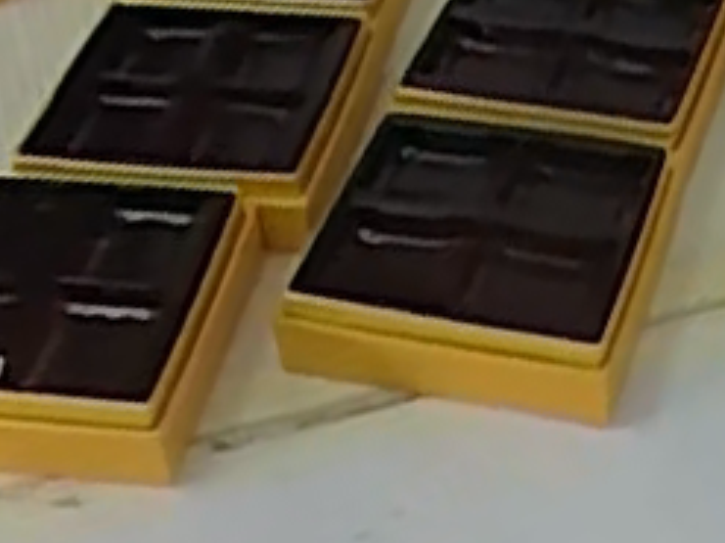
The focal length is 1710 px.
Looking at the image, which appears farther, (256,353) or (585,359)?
(256,353)

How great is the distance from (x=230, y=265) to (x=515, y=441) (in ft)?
0.334

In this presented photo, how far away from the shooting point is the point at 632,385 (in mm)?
484

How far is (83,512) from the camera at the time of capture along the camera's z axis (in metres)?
0.474

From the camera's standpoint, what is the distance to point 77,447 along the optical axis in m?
0.473

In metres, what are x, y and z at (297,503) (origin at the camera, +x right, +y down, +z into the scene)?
(-0.017, 0.063, 0.469)

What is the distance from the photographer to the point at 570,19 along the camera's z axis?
0.593 metres

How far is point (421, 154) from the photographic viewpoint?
548 mm

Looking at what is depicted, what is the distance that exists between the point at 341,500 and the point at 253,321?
2.99 inches

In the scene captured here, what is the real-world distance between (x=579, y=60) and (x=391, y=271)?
12.3cm

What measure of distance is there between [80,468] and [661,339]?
171 millimetres

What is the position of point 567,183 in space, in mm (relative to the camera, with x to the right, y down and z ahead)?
(63, -27, 524)

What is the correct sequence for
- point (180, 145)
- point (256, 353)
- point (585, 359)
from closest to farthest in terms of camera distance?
point (585, 359), point (256, 353), point (180, 145)

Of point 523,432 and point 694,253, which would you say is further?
point 694,253

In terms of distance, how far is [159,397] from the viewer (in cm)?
46.4

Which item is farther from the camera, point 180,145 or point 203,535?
point 180,145

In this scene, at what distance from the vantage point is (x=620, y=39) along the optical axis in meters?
0.589

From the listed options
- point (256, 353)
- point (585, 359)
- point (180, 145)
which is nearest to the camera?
point (585, 359)

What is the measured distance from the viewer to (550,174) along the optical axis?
52.9cm

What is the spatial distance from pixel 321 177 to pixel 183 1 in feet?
0.408

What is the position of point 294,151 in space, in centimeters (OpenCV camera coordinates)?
(-2.1, -3.8, 54.9)

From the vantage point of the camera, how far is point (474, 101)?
1.835 feet
